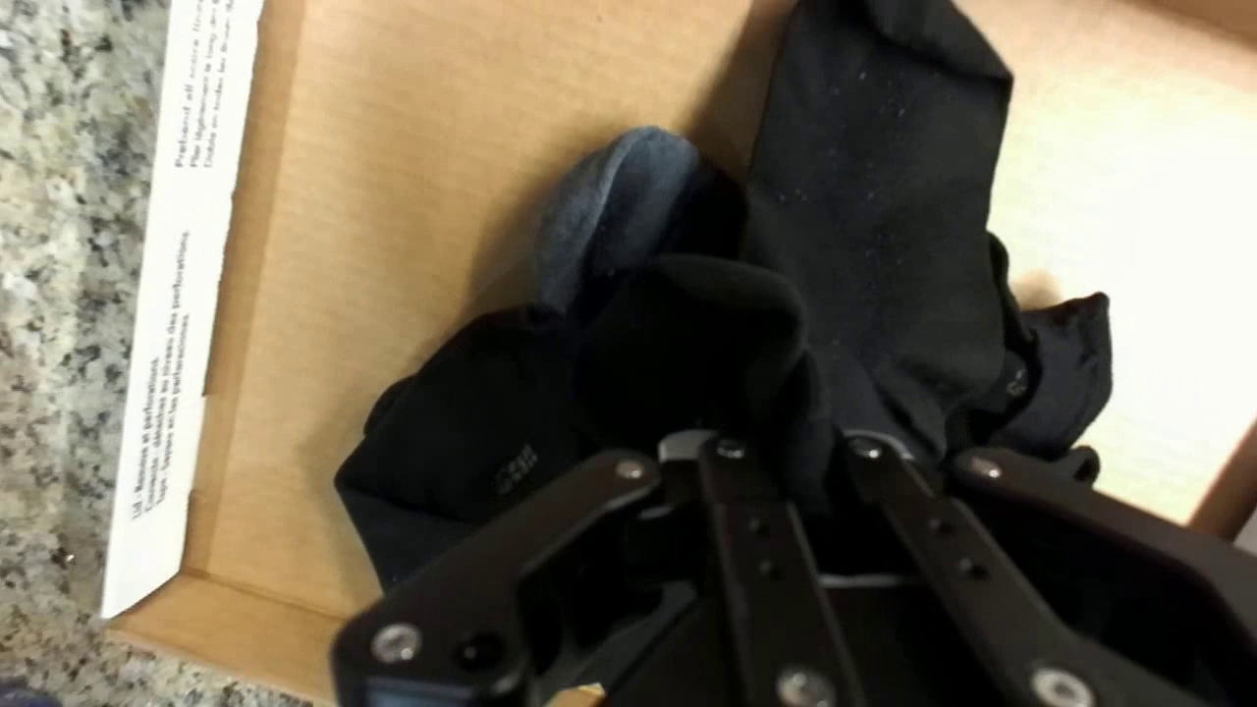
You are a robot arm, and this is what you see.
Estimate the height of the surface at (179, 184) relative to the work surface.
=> 1.1 inches
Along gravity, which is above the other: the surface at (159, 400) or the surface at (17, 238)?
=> the surface at (159, 400)
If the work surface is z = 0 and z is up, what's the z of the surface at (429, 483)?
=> 0.7 inches
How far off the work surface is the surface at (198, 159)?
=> 0.9 inches
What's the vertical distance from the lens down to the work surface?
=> 9.6 inches
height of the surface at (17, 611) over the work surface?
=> 0.0 inches
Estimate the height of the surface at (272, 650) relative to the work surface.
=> 0.8 inches
